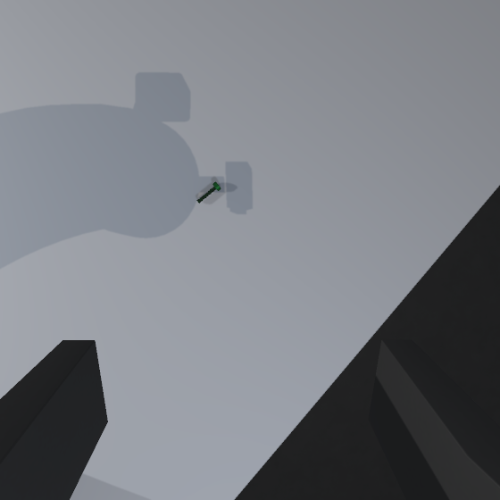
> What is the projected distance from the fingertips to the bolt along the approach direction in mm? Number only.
198
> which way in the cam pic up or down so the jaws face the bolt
up
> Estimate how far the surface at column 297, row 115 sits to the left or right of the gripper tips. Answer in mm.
right: 48
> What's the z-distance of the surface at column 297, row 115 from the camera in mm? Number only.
261
